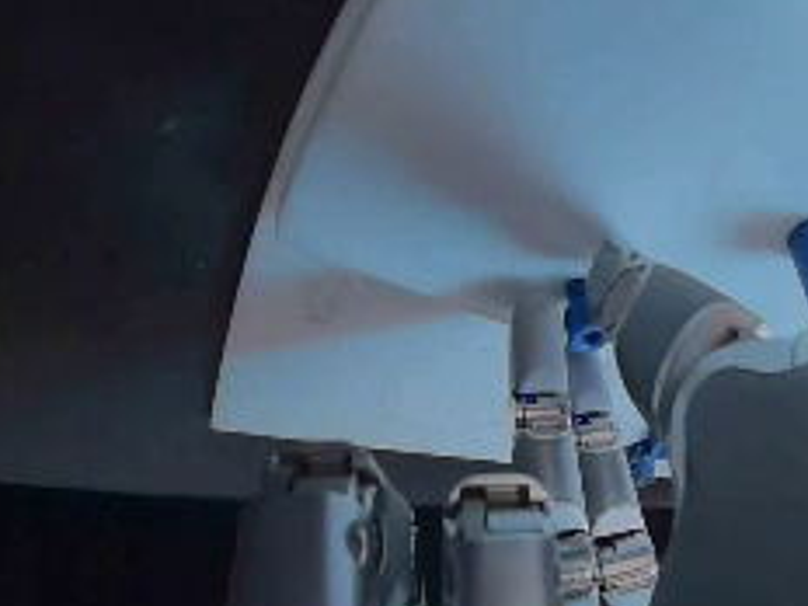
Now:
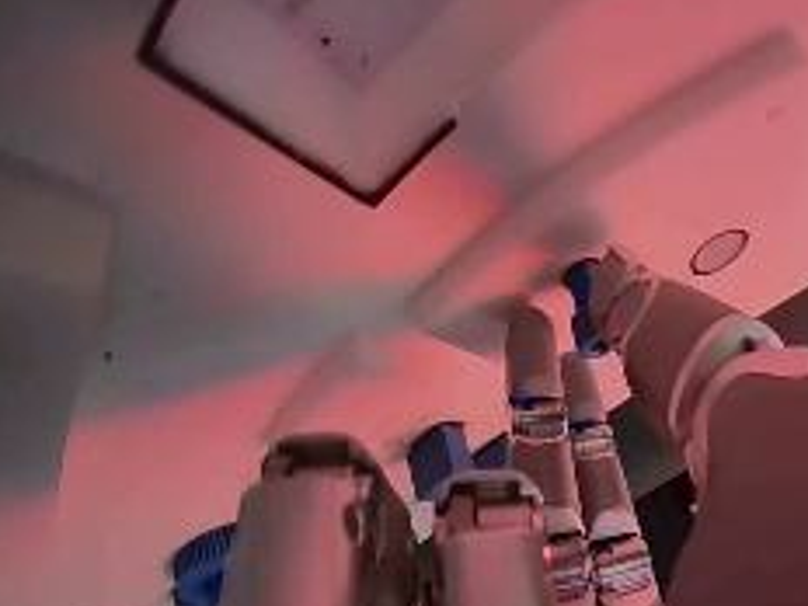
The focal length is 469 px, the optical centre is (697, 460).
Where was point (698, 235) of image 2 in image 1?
out of view
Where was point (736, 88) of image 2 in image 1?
out of view
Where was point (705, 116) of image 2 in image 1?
out of view
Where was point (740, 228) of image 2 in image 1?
out of view
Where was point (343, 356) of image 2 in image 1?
out of view
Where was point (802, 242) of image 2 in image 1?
out of view
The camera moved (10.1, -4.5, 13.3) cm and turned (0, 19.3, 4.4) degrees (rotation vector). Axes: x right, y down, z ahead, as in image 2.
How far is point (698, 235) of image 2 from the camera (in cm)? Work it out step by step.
In image 1: out of view, so can't triangulate
Depth by eye ≈ 14.2 cm
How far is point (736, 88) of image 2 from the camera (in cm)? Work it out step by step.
In image 1: out of view, so can't triangulate
Depth by eye ≈ 9.6 cm
